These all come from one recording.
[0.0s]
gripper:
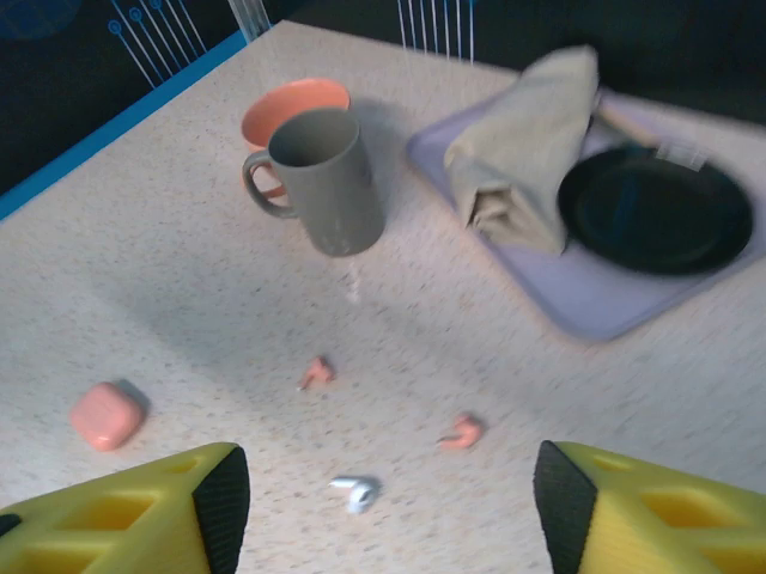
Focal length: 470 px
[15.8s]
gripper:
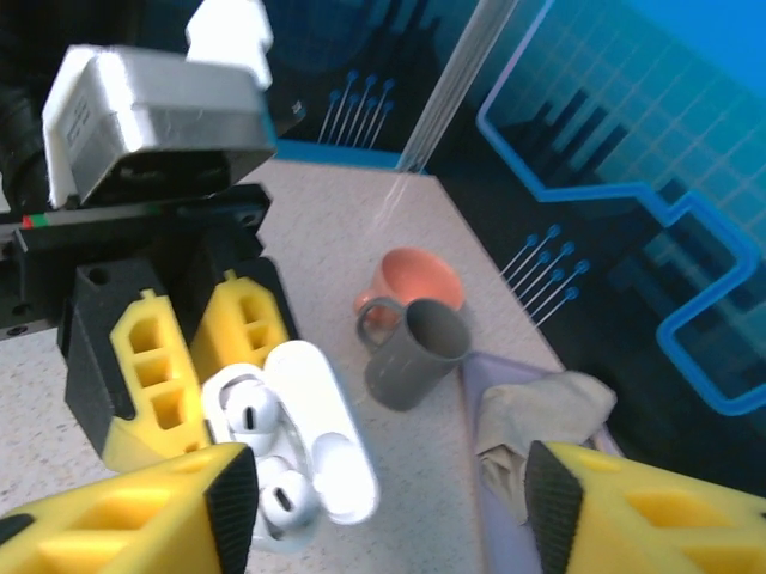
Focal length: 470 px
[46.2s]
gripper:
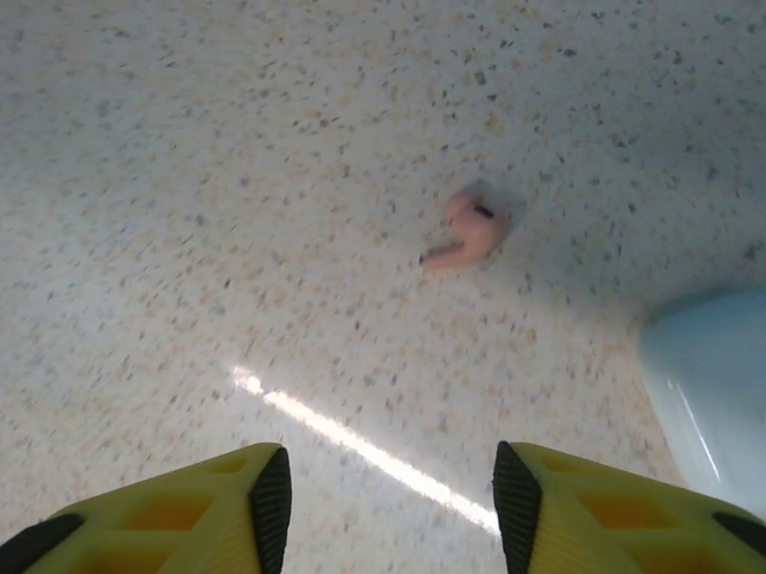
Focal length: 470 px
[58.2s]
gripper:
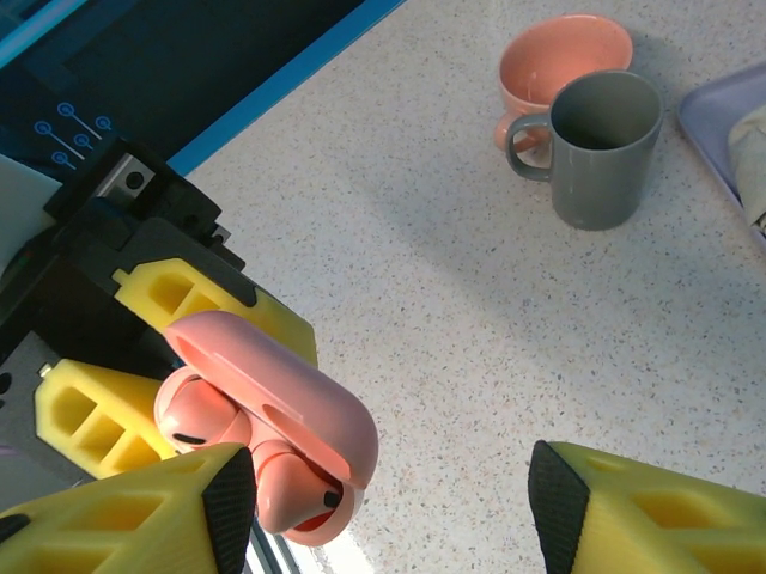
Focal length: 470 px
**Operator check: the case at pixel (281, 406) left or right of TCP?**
left

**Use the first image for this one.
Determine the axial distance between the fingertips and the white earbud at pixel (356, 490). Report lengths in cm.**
16.1

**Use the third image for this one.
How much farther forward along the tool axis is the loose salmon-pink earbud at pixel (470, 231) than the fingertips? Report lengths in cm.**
7.4

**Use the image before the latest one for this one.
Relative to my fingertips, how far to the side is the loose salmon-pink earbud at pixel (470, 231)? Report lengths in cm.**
2.5 right

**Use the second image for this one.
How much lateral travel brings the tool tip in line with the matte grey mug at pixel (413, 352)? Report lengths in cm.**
2.6 right

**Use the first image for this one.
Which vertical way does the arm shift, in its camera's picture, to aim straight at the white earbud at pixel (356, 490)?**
down

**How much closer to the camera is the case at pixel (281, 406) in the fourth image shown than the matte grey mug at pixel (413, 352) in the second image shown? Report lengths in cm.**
36.9

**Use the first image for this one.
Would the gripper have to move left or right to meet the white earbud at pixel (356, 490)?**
left

